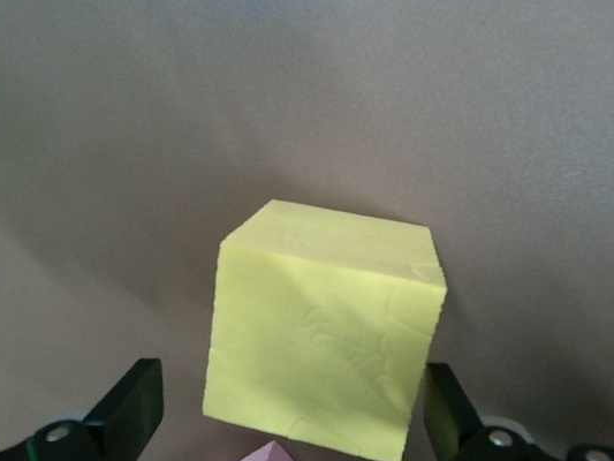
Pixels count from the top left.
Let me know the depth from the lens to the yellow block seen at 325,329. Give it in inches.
5.0
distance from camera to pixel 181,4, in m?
0.165
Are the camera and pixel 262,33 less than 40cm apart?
yes
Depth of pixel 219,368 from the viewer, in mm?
138
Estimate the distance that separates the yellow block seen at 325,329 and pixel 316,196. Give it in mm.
64
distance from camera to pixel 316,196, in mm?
176
